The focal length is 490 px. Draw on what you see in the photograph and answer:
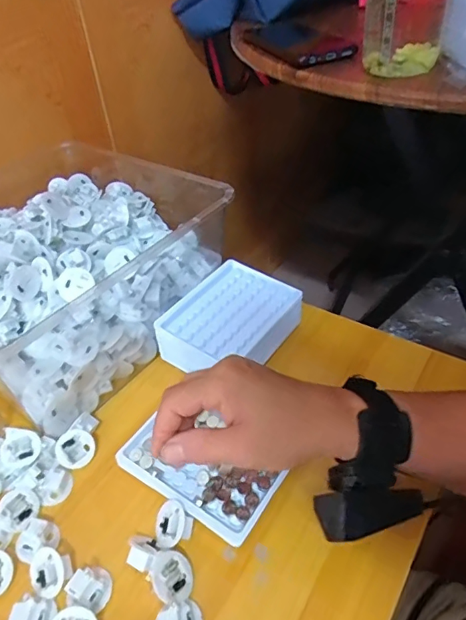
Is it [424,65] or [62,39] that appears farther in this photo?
[62,39]

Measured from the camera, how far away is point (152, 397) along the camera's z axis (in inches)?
19.71

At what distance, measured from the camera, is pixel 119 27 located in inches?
27.34

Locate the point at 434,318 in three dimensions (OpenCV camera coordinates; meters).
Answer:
(0.495, 0.019, 1.202)

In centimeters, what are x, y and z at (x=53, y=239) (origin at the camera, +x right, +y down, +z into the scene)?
(-18.4, -7.2, 49.1)

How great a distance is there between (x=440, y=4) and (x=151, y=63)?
1.495 ft

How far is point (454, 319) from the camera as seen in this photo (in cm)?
118.7

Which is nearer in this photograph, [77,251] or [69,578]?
[69,578]

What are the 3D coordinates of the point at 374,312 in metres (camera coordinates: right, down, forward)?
(0.249, 0.004, 0.863)

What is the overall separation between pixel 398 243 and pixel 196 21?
0.836m

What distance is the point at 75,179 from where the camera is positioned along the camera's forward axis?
0.624 meters

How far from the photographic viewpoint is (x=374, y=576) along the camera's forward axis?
13.91 inches

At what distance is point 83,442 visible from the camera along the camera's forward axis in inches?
17.09

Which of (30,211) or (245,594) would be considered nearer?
(245,594)

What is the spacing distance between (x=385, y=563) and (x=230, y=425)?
6.21 inches

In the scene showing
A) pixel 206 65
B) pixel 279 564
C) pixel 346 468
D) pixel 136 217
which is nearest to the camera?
pixel 346 468

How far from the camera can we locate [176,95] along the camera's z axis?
2.699 feet

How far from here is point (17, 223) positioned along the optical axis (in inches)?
20.09

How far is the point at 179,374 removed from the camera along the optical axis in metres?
0.508

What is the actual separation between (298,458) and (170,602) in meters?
0.136

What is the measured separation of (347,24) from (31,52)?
0.402 metres

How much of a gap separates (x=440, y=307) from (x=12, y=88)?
1.042 m

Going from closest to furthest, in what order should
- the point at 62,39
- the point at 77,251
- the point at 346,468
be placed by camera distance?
the point at 346,468
the point at 77,251
the point at 62,39
